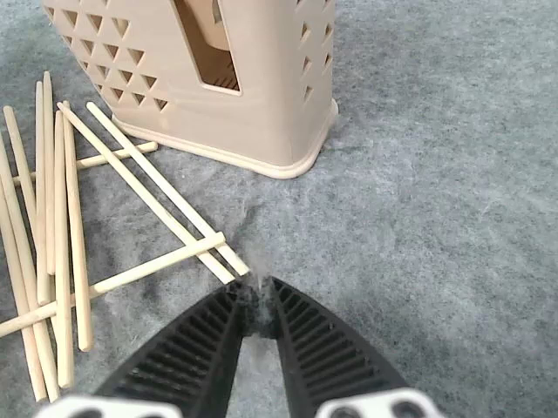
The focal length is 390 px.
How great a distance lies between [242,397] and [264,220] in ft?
0.283

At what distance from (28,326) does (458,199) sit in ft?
0.732

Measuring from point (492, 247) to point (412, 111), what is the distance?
99mm

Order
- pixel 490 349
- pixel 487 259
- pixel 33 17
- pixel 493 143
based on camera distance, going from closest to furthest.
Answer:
pixel 490 349 → pixel 487 259 → pixel 493 143 → pixel 33 17

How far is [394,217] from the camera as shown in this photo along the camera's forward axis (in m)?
0.204

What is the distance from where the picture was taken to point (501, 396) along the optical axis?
15.5 centimetres

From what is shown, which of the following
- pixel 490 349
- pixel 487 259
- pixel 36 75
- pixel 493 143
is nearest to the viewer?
pixel 490 349

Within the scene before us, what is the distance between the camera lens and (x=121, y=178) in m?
0.237

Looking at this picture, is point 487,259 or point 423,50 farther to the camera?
point 423,50

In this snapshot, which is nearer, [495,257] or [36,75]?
[495,257]

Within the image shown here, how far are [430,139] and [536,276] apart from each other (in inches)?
3.65

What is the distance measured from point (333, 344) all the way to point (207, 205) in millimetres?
141

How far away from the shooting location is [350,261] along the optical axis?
0.193 m

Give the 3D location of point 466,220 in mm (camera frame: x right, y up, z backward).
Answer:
(90, -6, -199)

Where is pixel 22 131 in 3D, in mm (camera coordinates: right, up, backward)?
(-182, 54, -271)

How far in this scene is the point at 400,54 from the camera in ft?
0.906

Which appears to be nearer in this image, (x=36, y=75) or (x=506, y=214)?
(x=506, y=214)

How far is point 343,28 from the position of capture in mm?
301

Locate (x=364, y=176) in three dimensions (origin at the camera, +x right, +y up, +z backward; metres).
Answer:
(0.043, 0.019, -0.220)

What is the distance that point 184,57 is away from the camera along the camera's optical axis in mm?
186

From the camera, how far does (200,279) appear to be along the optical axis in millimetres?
196

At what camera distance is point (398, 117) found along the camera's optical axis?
0.797ft

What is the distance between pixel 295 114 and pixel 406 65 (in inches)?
4.51
